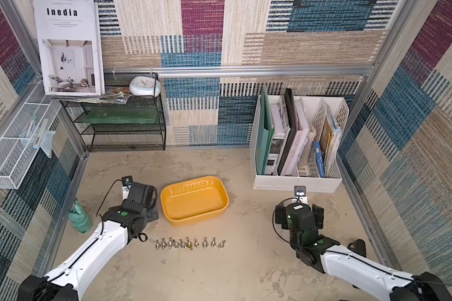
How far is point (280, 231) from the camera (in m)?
0.963
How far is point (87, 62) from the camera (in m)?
0.798
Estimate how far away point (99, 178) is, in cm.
113.3
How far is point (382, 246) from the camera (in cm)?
96.8
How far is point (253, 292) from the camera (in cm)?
82.5
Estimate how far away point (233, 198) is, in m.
1.062
